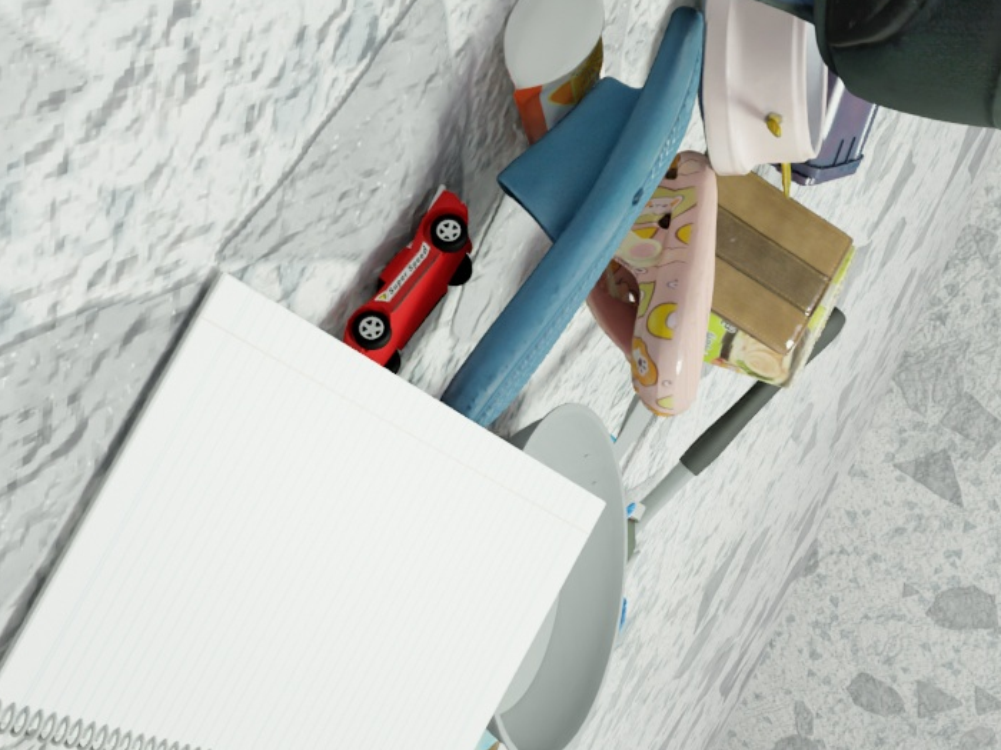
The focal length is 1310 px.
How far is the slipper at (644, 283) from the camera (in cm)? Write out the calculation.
Edges: (689, 149), (652, 413)
True span across the view ≈ 15.4 cm
Span in the image = √((689 − 652)² + (413 − 149)²) = 267 px
Distance from the camera = focal length × true span / span in the image = 1310 × 15.4 / 267 = 75.6 cm
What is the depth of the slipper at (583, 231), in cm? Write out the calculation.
Edges: (686, 6), (443, 401)
True span across the view ≈ 20.8 cm
Span in the image = √((686 − 443)² + (401 − 6)²) = 464 px
Distance from the camera = focal length × true span / span in the image = 1310 × 20.8 / 464 = 58.7 cm
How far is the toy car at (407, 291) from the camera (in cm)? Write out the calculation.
Edges: (466, 204), (360, 353)
True span across the view ≈ 7.9 cm
Span in the image = √((466 − 360)² + (353 − 204)²) = 183 px
Distance from the camera = focal length × true span / span in the image = 1310 × 7.9 / 183 = 56.6 cm
